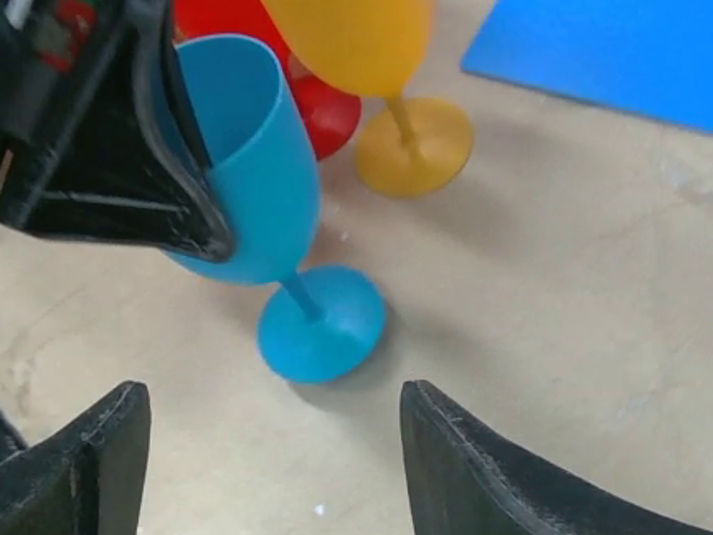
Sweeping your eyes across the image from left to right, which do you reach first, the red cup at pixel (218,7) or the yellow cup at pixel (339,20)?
the red cup
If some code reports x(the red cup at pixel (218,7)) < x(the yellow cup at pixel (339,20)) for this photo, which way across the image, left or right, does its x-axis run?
right
